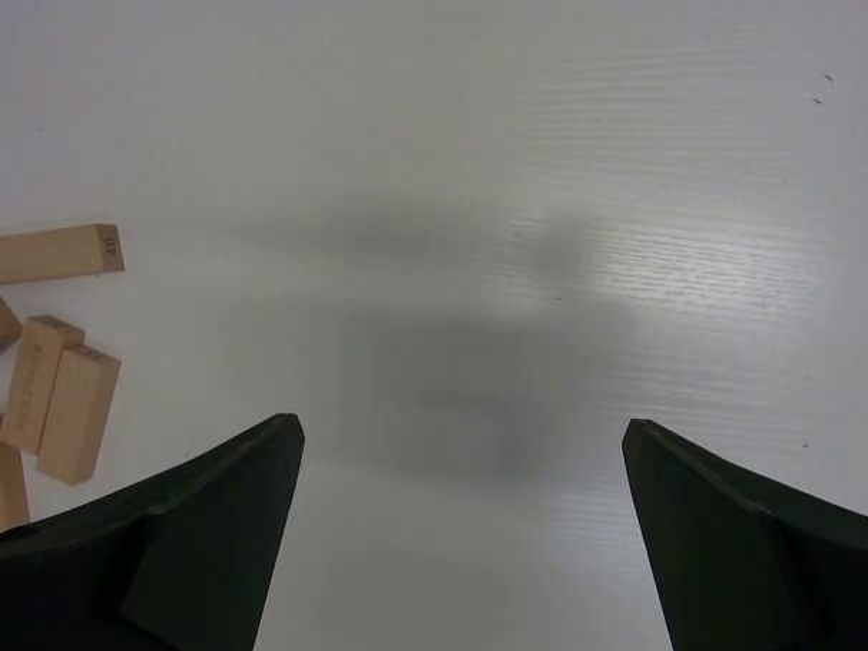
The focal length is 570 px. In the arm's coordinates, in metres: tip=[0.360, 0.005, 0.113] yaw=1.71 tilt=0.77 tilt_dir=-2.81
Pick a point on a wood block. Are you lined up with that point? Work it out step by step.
Wood block: pixel (88, 376)
Where the gripper would land if lowered vertically: (507, 367)
Error right in the image: about -0.223 m
Error up in the image: about -0.008 m
Image right, in the arm's axes = (cos(yaw), sin(yaw)) = (cos(1.71), sin(1.71)) = (-0.139, 0.990)
Image up, in the arm's axes = (-sin(yaw), cos(yaw)) = (-0.990, -0.139)
Move = error right * image right + error up * image up = -0.223 * (-0.139, 0.990) + (-0.008) * (-0.990, -0.139) = (0.039, -0.220) m
Goal = tip + move = (0.360, 0.005) + (0.039, -0.220) = (0.399, -0.215) m
Length of the move = sqrt(0.039^2 + (-0.220)^2) = 0.223 m
Lined up (within 0.02 m)? 0.223 >= 0.02, so no
